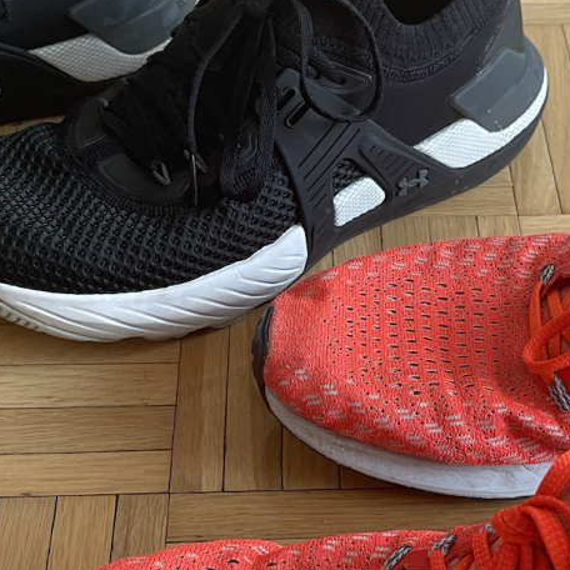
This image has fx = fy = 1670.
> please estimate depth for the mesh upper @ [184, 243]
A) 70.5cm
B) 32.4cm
A
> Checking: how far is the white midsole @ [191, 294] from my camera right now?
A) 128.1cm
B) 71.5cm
B
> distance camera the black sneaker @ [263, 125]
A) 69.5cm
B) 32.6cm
A
